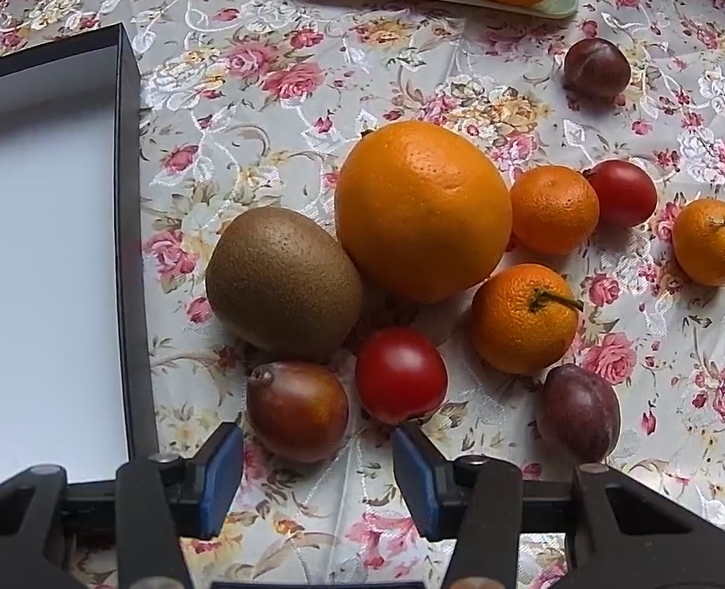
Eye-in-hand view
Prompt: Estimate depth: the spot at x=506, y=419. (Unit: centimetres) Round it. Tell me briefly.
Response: The camera is separated from the spot at x=506, y=419 by 21cm.

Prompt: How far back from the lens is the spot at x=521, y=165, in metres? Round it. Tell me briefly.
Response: The spot at x=521, y=165 appears at a camera distance of 0.25m.

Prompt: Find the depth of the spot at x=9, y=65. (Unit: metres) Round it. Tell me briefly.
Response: In camera coordinates, the spot at x=9, y=65 has a depth of 0.21m.

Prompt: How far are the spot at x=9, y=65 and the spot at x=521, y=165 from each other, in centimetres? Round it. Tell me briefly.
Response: The distance separating the spot at x=9, y=65 and the spot at x=521, y=165 is roughly 26cm.

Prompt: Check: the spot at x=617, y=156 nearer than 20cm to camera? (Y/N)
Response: N

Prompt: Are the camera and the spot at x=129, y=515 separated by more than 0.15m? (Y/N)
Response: N

